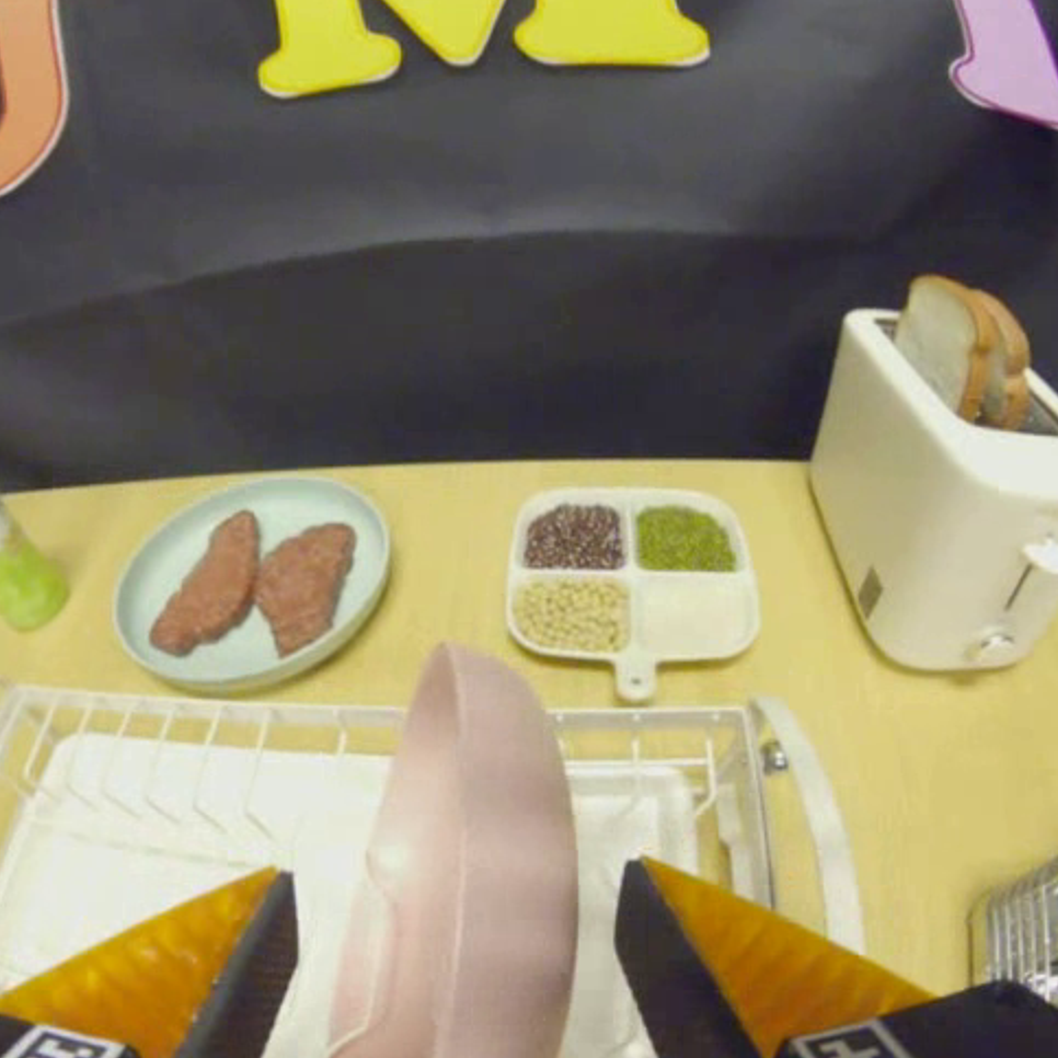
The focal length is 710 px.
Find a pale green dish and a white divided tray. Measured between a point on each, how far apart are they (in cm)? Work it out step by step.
Pale green dish: pixel (253, 581), depth ≈ 47.3 cm
White divided tray: pixel (631, 592), depth ≈ 44.5 cm
Gap in the image plane ≈ 25.3 cm
Depth gap = 47.3 - 44.5 = 2.8 cm
Total distance = √(gap in the image plane² + depth gap²) = √(25.3² + 2.8²) = 25.5 cm
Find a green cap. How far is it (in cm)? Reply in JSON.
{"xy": [31, 592], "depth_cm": 48.4}
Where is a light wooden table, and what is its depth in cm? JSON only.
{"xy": [921, 763], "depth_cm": 33.0}
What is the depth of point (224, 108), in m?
0.406
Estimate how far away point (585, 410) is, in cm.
62.3
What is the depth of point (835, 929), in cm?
17.0
